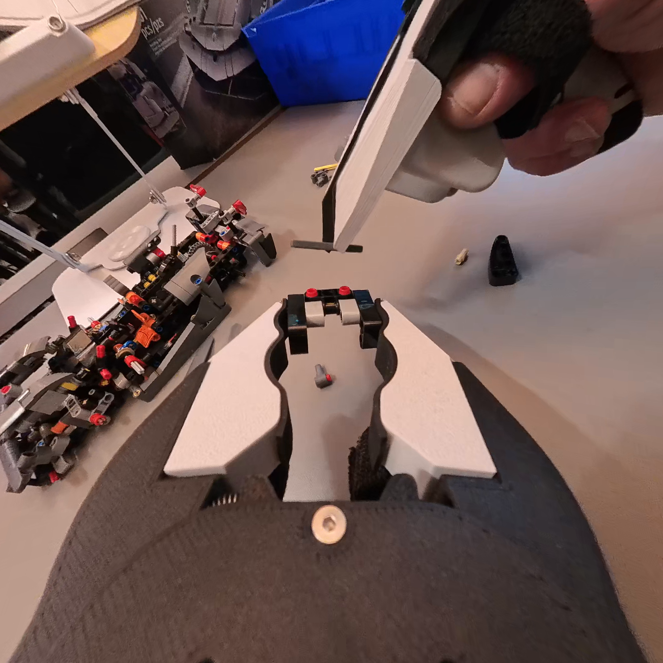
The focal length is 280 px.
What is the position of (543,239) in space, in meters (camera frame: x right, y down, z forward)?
(0.148, -0.064, 0.194)

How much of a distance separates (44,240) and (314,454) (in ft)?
6.910

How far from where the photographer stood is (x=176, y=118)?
39.8 cm

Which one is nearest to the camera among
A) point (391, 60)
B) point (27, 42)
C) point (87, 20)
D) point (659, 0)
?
point (659, 0)

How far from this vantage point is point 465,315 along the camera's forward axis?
0.598 ft

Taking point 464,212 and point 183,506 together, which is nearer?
point 183,506

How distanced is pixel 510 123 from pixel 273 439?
14.1 cm

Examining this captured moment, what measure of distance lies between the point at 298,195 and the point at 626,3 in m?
0.275

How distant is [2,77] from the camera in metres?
0.210

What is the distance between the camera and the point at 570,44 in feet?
0.277

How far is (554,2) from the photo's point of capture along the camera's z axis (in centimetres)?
8.0

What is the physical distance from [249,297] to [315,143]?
258mm

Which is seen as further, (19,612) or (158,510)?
(19,612)

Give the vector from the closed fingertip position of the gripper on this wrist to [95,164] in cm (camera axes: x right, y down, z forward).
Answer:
(-73.1, -50.1, 71.1)

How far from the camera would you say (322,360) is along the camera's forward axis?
0.647 feet

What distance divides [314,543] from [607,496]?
0.146 meters

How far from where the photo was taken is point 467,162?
0.369ft

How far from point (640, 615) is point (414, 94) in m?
0.200

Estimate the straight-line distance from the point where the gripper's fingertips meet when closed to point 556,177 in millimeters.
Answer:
216

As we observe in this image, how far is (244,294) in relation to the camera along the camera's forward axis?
0.259 meters

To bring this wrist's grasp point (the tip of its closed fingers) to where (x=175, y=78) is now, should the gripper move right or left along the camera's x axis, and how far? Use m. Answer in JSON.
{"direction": "left", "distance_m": 0.208}

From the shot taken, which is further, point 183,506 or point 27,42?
point 27,42

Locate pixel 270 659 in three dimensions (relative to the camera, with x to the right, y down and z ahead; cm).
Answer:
(-0.8, 4.3, 3.6)

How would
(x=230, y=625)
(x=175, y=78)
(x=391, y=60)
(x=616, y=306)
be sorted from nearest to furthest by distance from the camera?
(x=230, y=625), (x=391, y=60), (x=616, y=306), (x=175, y=78)

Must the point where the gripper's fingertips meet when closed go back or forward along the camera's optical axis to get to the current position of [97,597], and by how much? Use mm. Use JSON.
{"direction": "back", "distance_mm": 110}

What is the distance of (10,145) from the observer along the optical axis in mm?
724

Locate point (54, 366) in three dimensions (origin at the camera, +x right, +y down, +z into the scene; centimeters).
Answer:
(-22.8, 2.9, 22.9)
